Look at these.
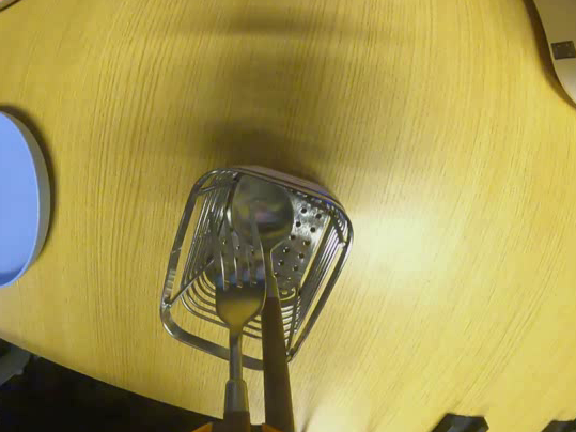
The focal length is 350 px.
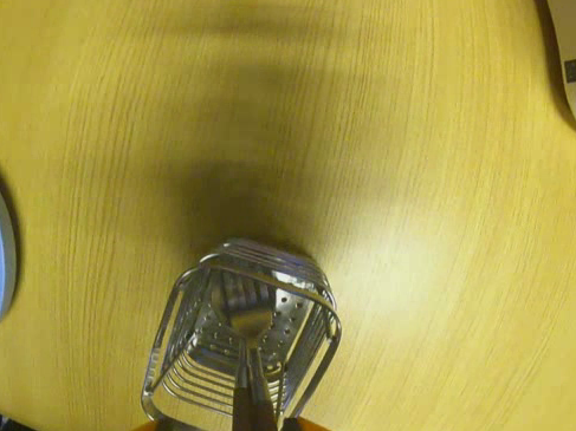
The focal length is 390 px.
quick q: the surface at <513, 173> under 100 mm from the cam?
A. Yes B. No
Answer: B
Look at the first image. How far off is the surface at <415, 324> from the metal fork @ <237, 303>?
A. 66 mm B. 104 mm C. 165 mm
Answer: C
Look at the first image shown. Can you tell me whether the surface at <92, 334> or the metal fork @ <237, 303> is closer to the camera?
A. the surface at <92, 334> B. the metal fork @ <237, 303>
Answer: B
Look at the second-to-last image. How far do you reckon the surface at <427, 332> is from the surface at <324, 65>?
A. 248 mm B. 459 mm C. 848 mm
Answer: A
